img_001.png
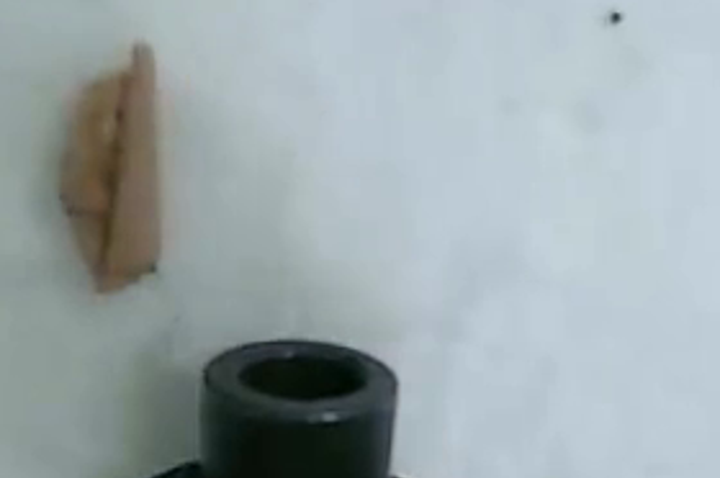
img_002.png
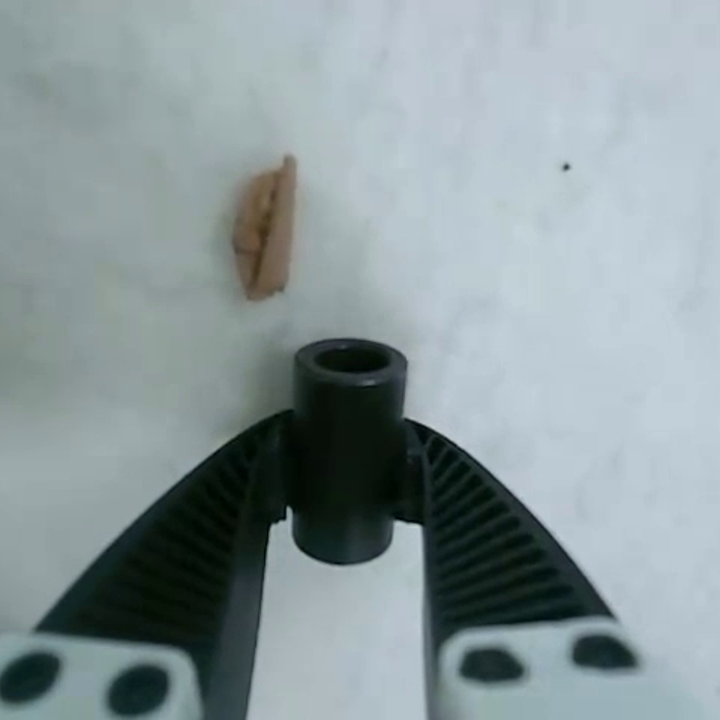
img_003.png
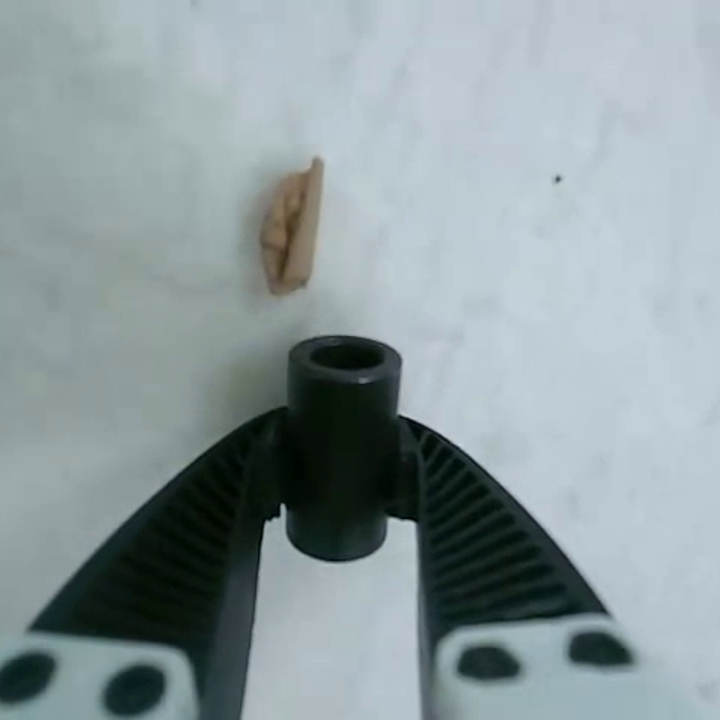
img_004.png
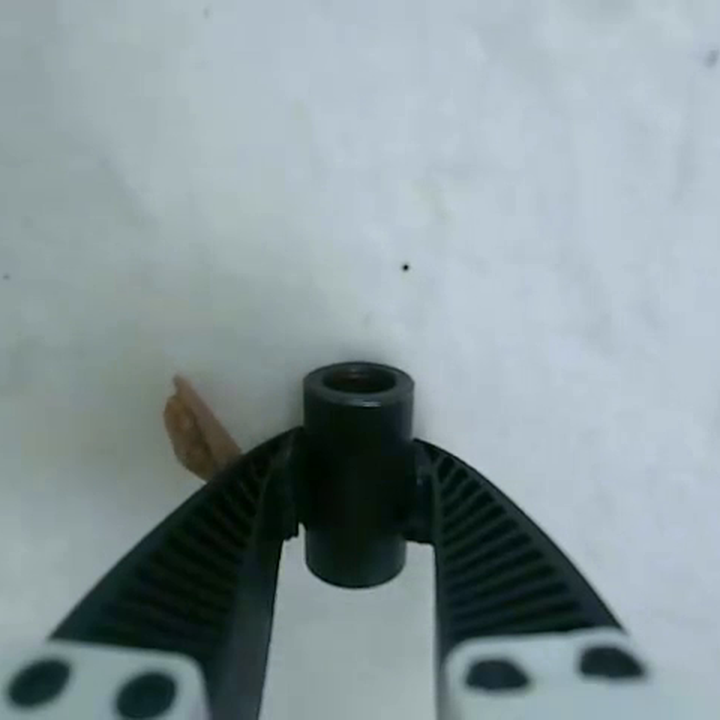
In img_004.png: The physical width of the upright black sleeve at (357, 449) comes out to 0.02 metres.
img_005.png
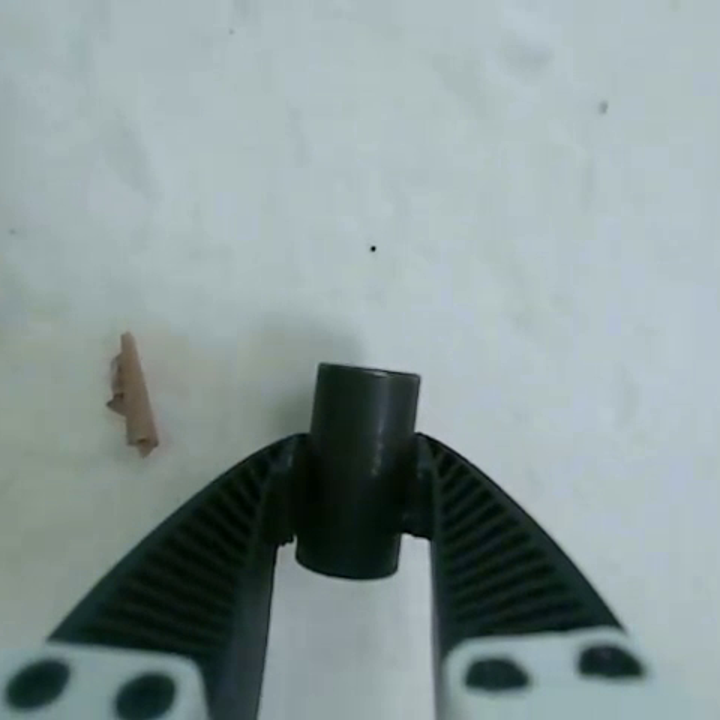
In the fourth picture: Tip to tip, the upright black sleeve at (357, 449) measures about 0.04 metres.
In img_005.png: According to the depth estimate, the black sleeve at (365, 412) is 0.11 metres from the camera.
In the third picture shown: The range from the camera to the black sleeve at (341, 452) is 0.11 metres.
